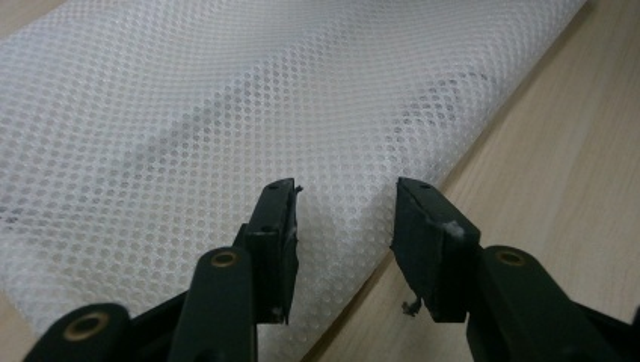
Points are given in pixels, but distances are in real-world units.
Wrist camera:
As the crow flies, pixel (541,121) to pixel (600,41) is 8 cm.
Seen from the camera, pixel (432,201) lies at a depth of 8 cm.
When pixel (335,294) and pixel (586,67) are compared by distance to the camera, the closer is pixel (335,294).
